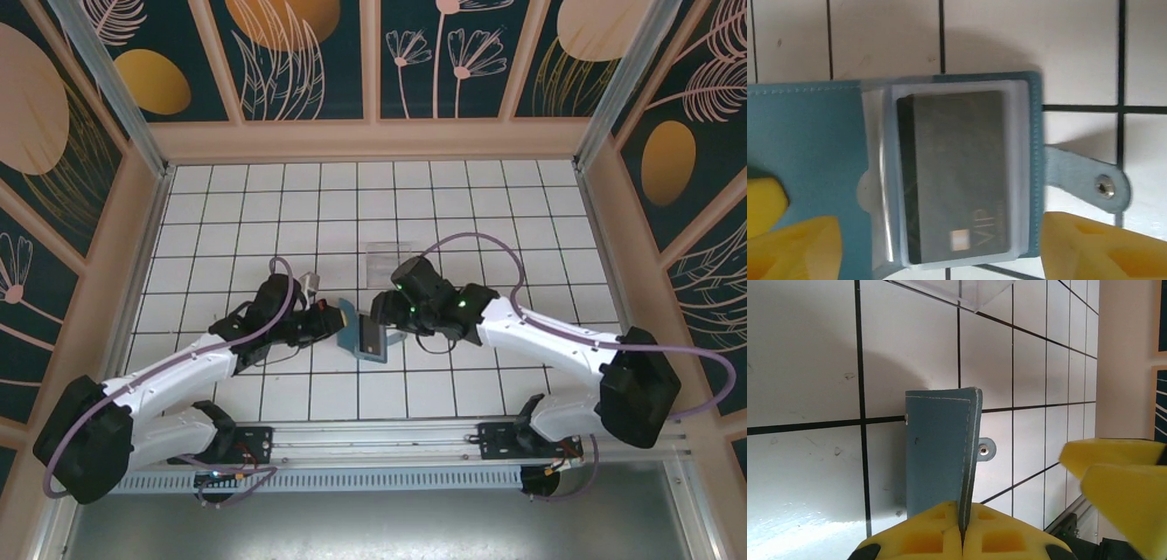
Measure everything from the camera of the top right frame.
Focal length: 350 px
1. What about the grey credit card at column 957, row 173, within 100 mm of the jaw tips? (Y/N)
Y
